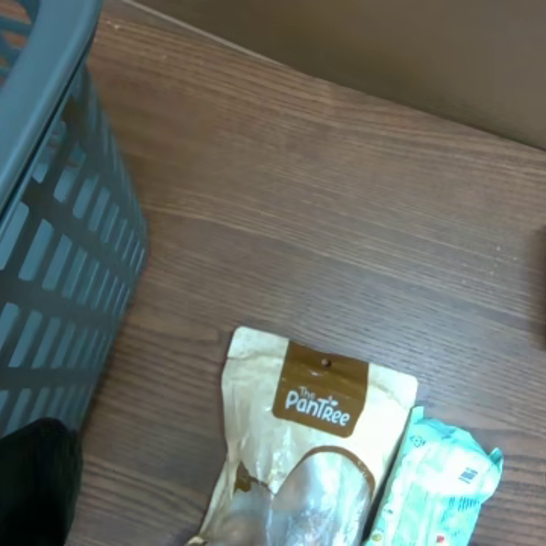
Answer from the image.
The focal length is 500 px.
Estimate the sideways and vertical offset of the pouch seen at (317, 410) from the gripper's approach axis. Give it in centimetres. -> 0.5 centimetres to the right and 18.0 centimetres down.
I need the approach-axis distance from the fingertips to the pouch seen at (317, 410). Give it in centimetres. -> Approximately 21.5 centimetres.
